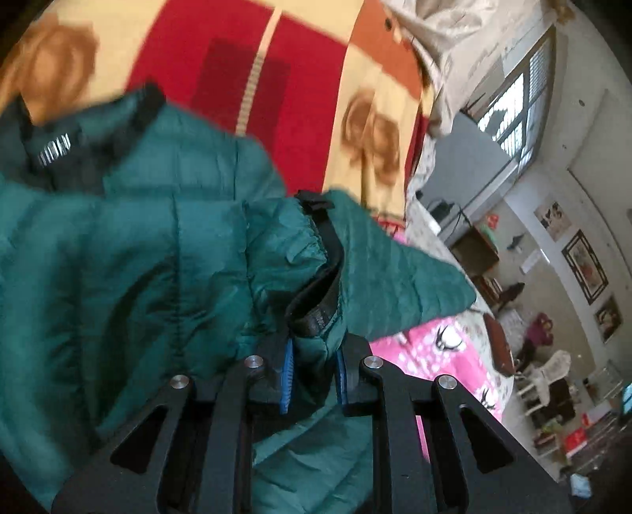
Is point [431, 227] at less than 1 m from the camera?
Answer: Yes
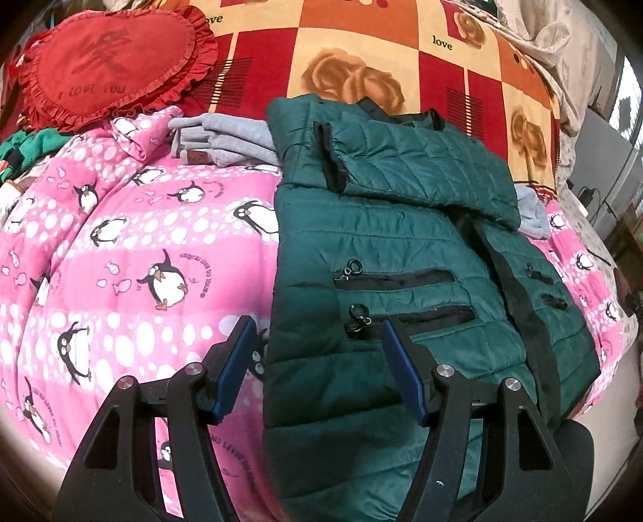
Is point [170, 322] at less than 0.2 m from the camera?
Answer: Yes
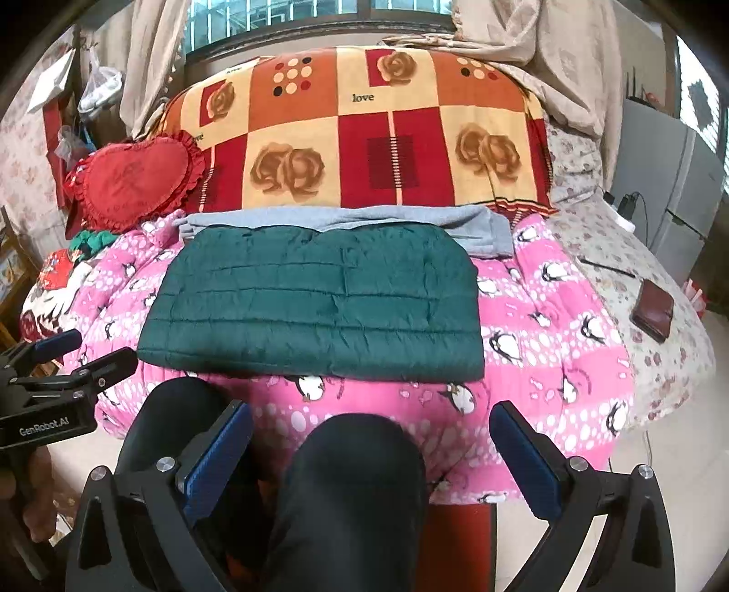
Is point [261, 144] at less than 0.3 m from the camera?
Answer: No
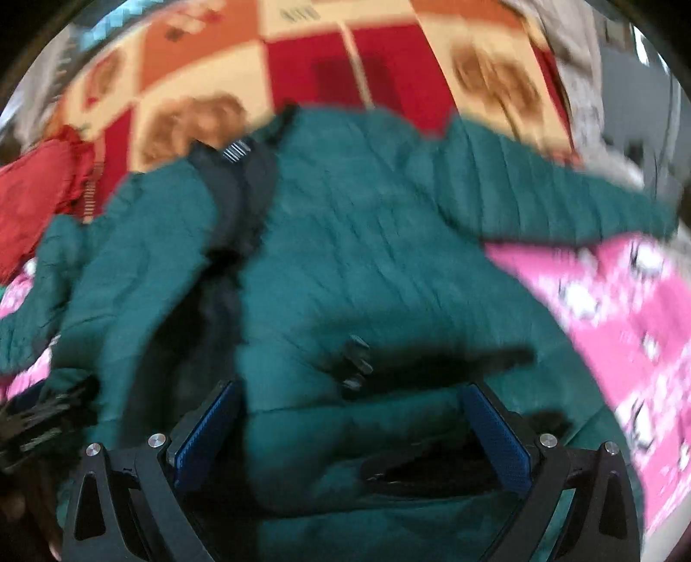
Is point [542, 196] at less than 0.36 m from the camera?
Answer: Yes
